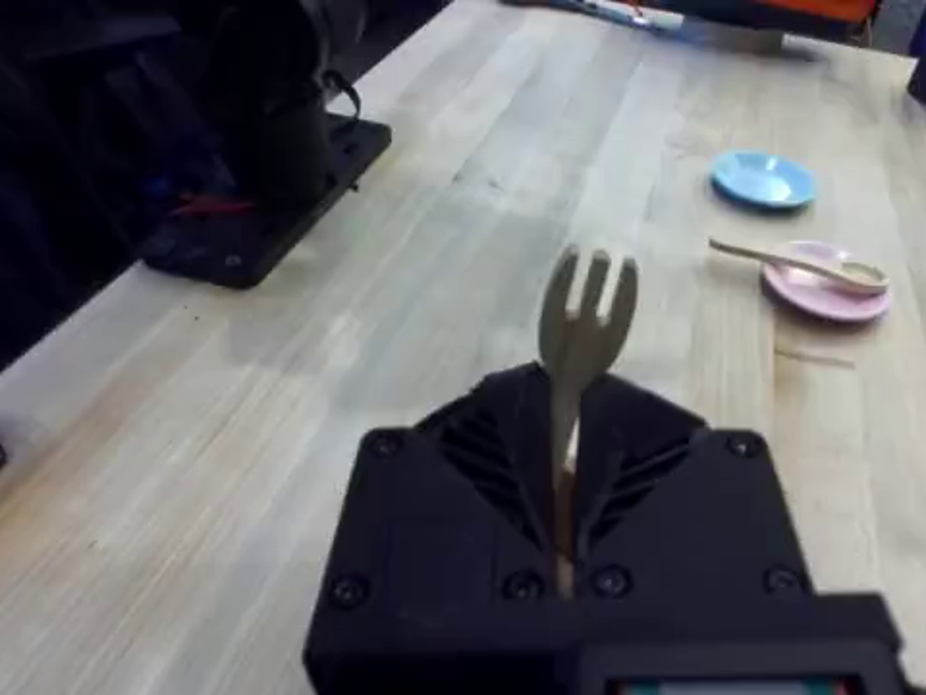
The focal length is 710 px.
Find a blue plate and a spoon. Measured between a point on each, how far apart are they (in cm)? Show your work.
Blue plate: pixel (762, 180), depth ~ 53.9 cm
Spoon: pixel (861, 278), depth ~ 43.2 cm
Difference across the image ~ 8.9 cm
Depth difference = 53.9 - 43.2 = 10.7 cm
Total distance = sqrt(difference across the image**2 + depth difference**2) = sqrt(8.9**2 + 10.7**2) = 13.9 cm
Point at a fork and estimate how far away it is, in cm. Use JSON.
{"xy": [581, 336], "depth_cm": 19.7}
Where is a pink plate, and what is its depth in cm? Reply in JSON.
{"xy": [801, 286], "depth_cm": 43.7}
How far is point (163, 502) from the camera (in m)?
0.286
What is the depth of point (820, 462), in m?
0.340
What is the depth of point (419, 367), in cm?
35.8
